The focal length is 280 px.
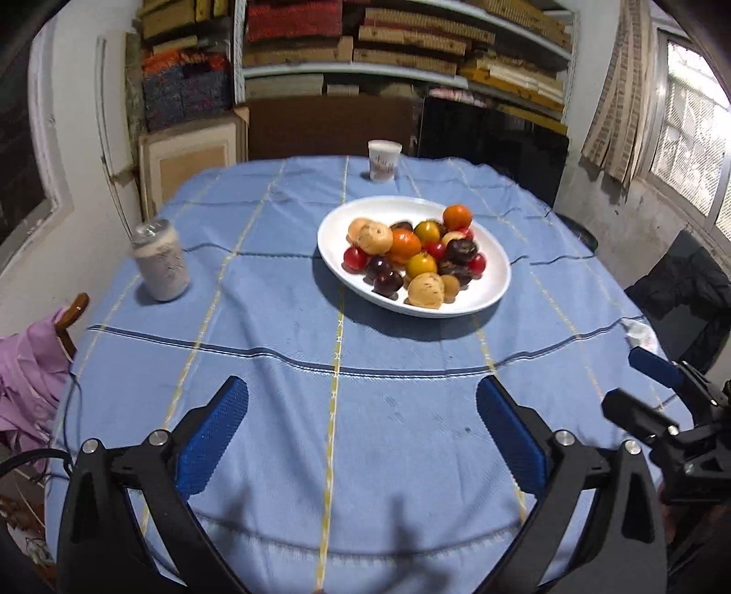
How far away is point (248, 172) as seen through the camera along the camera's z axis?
60.7cm

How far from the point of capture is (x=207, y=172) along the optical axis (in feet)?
2.01

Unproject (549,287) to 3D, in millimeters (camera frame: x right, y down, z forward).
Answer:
(294, -22, 367)

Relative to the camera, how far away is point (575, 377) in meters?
0.25

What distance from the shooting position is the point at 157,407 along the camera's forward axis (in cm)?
20.1

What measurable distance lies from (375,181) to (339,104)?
34.98 inches

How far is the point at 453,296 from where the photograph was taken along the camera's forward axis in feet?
1.02

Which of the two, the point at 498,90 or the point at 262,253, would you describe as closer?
the point at 262,253

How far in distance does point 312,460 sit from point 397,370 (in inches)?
4.53

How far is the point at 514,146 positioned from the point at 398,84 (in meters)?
0.72

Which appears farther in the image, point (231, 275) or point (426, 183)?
point (426, 183)

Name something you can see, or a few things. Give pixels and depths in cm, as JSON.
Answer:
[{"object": "paper cup", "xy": [384, 159], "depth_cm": 54.1}, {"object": "drink can", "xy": [159, 260], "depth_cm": 25.9}, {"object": "white oval plate", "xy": [495, 278], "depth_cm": 33.7}, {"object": "blue checked tablecloth", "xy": [283, 320], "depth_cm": 28.9}]

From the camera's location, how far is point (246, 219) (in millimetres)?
441

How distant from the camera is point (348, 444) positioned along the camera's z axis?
20.6 cm

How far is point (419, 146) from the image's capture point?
1254 mm

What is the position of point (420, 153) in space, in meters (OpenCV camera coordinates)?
(0.301, -0.755, 1.278)

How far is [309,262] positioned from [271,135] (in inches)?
46.13

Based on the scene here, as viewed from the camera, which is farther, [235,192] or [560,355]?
[235,192]
